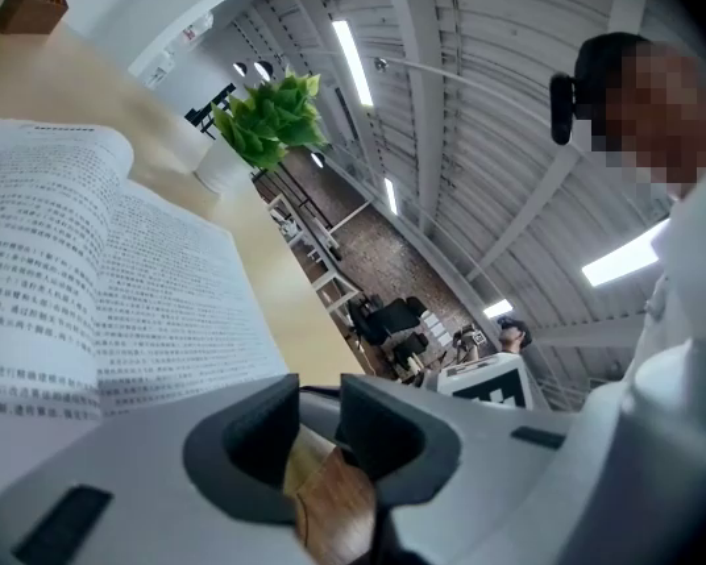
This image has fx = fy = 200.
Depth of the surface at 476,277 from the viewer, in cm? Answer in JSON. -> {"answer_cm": 382.2}
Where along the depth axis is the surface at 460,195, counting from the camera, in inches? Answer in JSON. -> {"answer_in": 115.3}
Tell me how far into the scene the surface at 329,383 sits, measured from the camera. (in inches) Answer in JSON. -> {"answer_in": 11.3}
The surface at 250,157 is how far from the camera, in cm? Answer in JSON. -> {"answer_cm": 30.8}
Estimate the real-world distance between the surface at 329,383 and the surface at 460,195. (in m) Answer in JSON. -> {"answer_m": 3.544}
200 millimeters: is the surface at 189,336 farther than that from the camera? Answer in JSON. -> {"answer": false}
